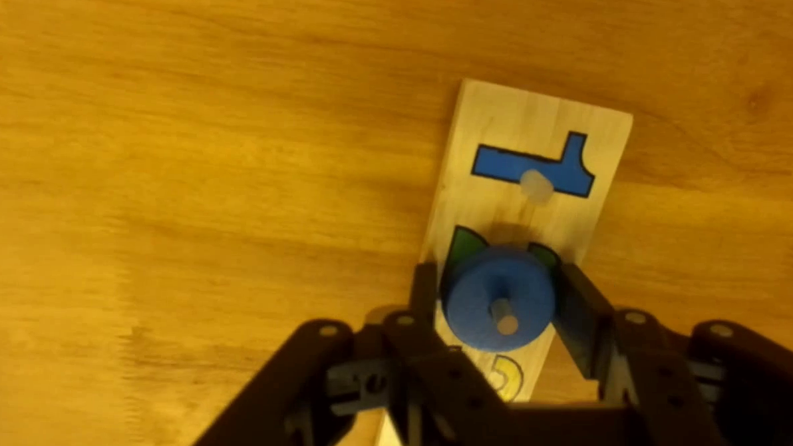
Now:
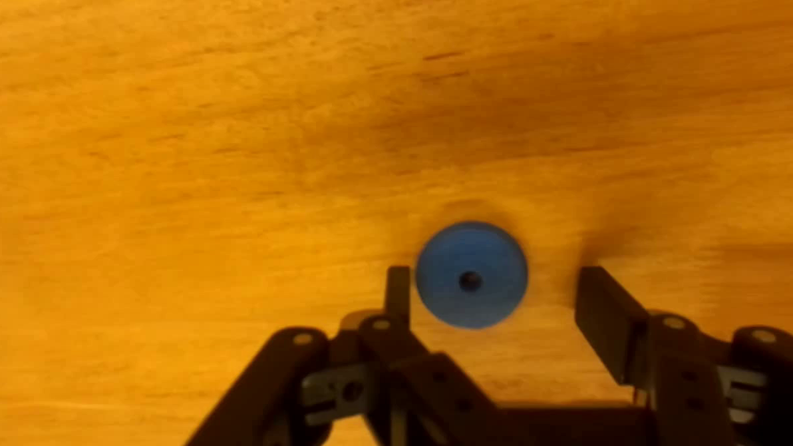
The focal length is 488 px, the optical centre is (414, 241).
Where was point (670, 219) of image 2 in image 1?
[70, 180]
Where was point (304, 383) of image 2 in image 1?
on the gripper
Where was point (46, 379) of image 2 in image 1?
out of view
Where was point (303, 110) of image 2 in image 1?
out of view
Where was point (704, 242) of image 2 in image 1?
[108, 210]
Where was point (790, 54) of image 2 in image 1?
[162, 40]
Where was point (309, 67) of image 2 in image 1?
out of view
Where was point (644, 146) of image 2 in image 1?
[30, 99]
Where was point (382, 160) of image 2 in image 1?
out of view
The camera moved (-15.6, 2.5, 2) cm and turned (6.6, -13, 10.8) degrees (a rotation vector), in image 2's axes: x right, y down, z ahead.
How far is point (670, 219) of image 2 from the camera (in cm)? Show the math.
In image 1: (70, 180)
Lens distortion: small
Without the rotation = (70, 180) rotated by (-6.6, 13, -10.8) degrees = (215, 288)
Shift in x = 215 - 670 = -455 px
Pixels from centre = 215 - 414 = -199 px
Depth = (focal length · move right - pixels from centre · move ahead) / shift = (488 · (-15.6) - (-199) · 2) / (-455) = (-7612.8 - (-398)) / (-455) = -7214.8 / (-455) = 15.9 cm
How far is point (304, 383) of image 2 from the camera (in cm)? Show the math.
In image 1: it moves with the camera, so can't triangulate
Depth ≈ 10.2 cm
